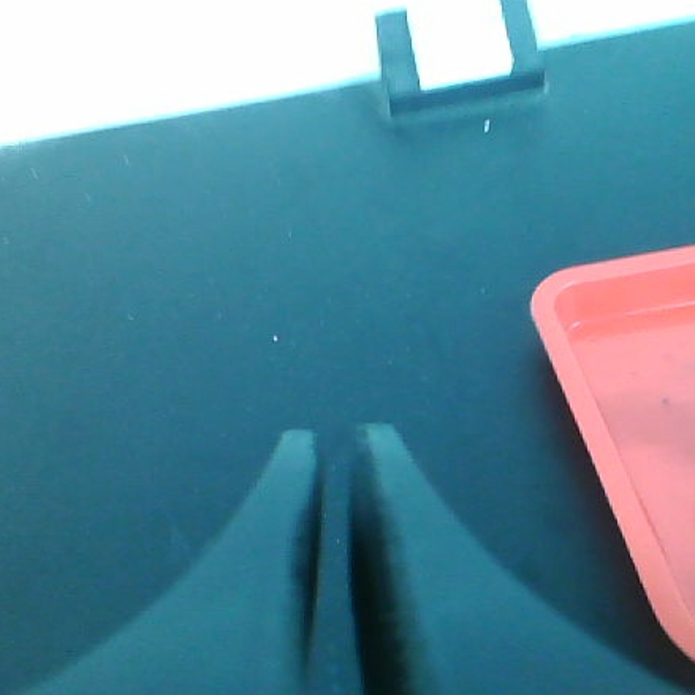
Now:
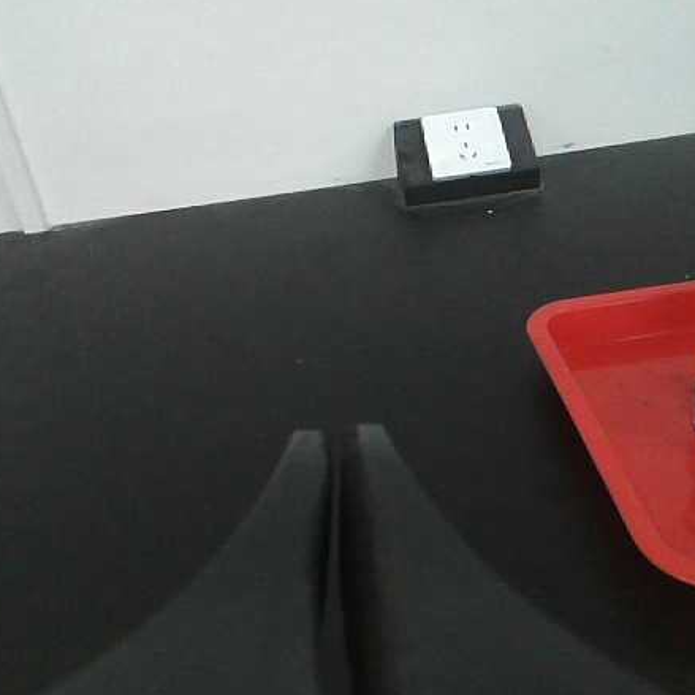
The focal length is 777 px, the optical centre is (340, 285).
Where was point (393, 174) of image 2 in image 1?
[375, 76]
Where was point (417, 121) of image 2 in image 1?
[402, 12]
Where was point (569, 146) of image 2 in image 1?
[576, 35]
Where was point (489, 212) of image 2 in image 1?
[486, 127]
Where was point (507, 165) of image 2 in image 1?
[507, 69]
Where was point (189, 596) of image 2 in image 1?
on the gripper
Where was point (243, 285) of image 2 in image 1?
[208, 231]
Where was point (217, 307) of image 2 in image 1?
[180, 262]
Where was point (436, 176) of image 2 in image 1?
[424, 85]
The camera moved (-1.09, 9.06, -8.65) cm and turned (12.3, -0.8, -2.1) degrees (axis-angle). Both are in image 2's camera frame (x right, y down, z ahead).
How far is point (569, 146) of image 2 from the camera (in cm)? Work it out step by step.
Same point in image 1: (576, 35)
Lens distortion: small
Without the rotation = (576, 35) rotated by (-12.3, 0.8, 2.1) degrees = (583, 218)
Disparity in y = 218 - 146 = 72 px
Pixels from centre = 218 - 285 = -67 px
Depth = (focal length × move down - pixels from centre × move ahead) / disparity = (777 × 9.06 - (-67) × (-8.65)) / 72 = (7039.62 - 579.55) / 72 = 6460.07 / 72 = 89.7 cm
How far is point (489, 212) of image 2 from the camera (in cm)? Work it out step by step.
Same point in image 1: (486, 127)
Lens distortion: small
Without the rotation = (486, 127) rotated by (-12.3, 0.8, 2.1) degrees = (497, 301)
Disparity in y = 301 - 212 = 89 px
Pixels from centre = 301 - 285 = 16 px
Depth = (focal length × move down - pixels from centre × move ahead) / disparity = (777 × 9.06 - 16 × (-8.65)) / 89 = (7039.62 - (-138.4)) / 89 = 7178.02 / 89 = 80.7 cm
